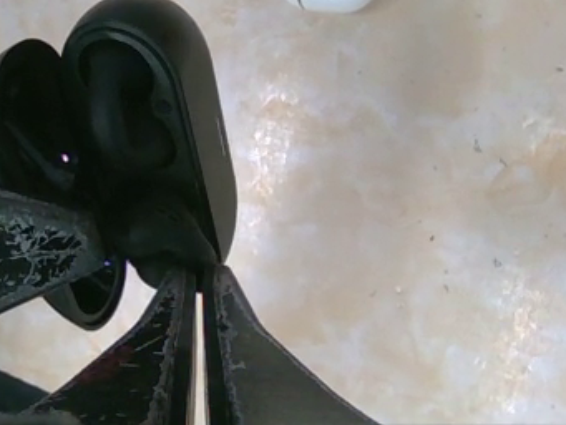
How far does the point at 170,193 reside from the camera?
139 mm

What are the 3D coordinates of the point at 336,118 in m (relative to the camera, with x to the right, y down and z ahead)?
(0.022, -0.040, 0.310)

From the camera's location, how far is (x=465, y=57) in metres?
0.285

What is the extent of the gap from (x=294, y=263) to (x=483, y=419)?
100 millimetres

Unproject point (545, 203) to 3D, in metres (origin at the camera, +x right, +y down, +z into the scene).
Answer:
(0.098, -0.004, 0.280)

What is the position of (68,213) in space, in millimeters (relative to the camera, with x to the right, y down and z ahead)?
(-38, 0, 125)

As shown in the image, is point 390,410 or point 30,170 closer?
point 30,170

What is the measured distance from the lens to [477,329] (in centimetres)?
29.6

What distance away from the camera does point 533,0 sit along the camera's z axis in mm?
272

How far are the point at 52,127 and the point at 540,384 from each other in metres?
0.229

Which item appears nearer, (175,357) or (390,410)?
(175,357)

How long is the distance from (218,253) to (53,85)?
4.8 cm

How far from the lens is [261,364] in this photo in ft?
0.304

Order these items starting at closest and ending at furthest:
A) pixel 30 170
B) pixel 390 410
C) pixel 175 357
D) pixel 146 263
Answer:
pixel 175 357 → pixel 30 170 → pixel 146 263 → pixel 390 410

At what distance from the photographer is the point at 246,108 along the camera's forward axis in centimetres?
32.8

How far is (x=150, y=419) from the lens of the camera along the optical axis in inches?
2.91

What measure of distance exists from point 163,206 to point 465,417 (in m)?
0.209

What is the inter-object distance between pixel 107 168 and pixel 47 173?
0.011m

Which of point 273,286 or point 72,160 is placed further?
point 273,286

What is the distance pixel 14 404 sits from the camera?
0.415m

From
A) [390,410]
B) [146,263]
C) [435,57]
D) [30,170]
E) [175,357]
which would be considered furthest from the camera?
[390,410]

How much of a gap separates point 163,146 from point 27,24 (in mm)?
288

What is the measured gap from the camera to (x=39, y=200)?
0.125m
